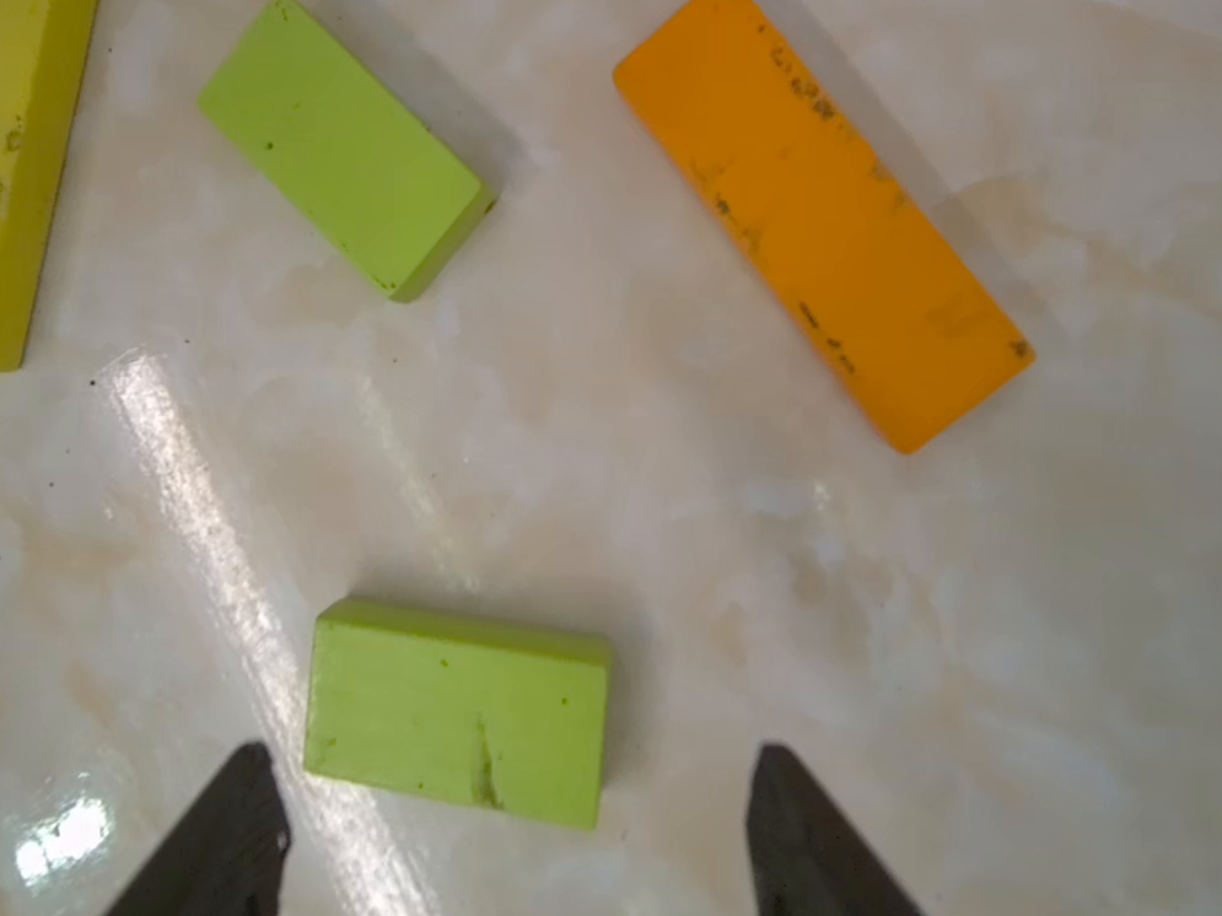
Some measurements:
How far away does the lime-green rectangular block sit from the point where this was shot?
6.4 in.
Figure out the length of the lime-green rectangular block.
2.4 in.
